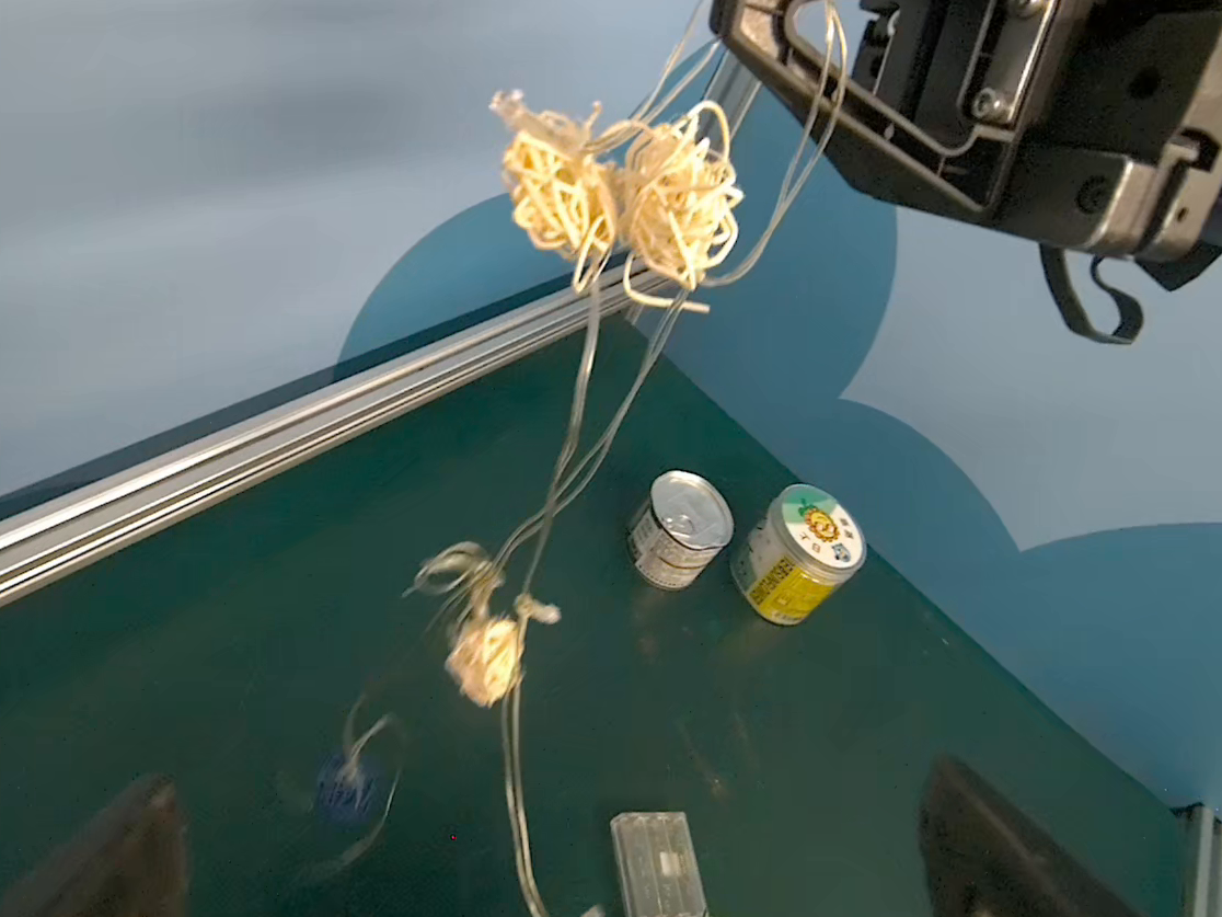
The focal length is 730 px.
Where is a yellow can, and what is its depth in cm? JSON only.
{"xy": [806, 546], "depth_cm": 59.9}
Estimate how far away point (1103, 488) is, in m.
0.64
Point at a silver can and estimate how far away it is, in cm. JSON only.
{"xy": [682, 528], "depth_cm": 59.7}
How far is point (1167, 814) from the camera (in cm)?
66.0
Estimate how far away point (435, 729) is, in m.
0.48
